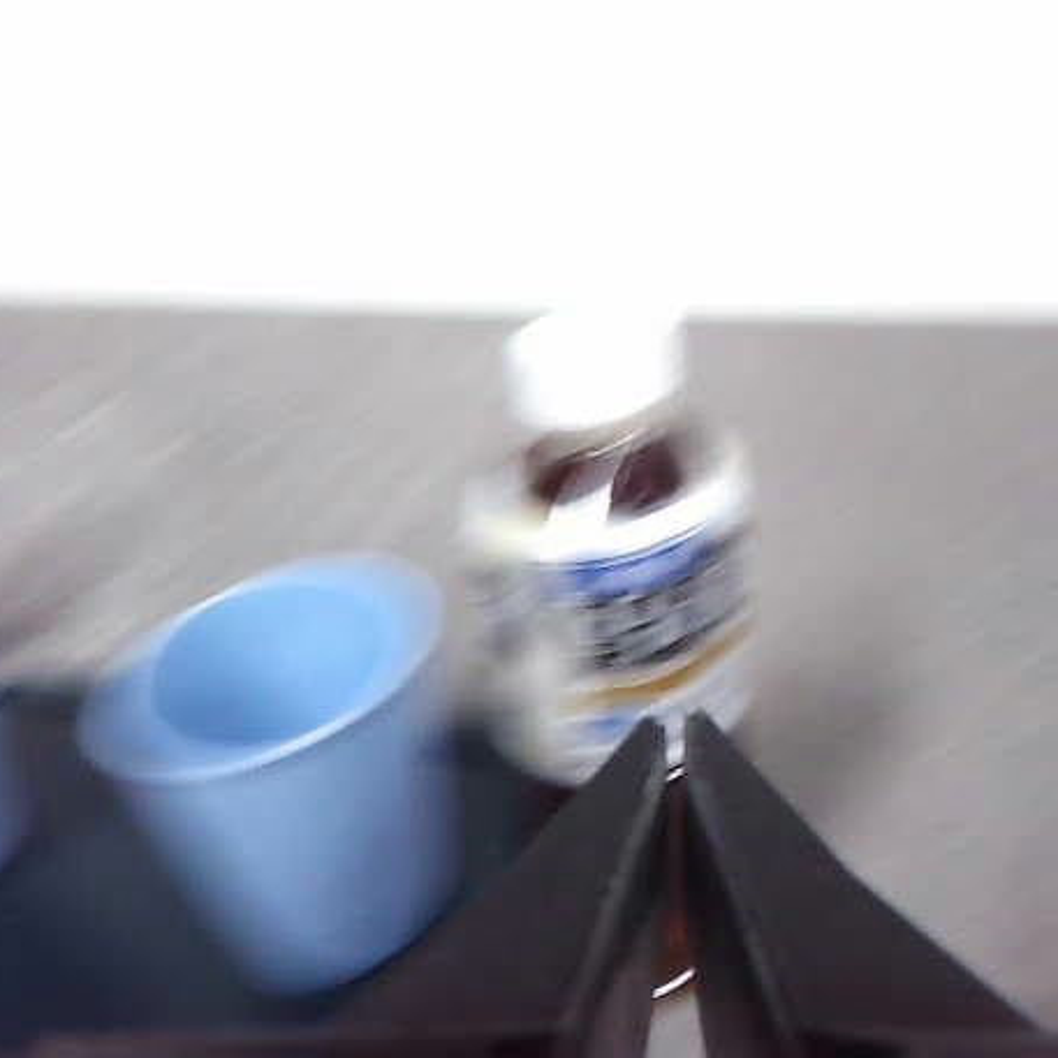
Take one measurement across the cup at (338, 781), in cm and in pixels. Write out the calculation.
Physical span ≈ 12.5 cm
Edges: (209, 600), (434, 914)
Apparent span = sqrt((434 - 209)^2 + (914 - 600)^2) = 386 px
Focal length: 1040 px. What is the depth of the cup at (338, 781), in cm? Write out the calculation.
Depth = focal length * physical span / apparent span = 1040 * 12.5 / 386 = 33.7 cm
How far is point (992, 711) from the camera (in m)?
0.40
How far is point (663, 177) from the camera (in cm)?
69.6
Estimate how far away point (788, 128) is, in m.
0.66
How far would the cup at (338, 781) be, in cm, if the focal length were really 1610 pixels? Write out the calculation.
Depth = focal length * physical span / apparent span = 1610 * 12.5 / 386 = 52.1 cm
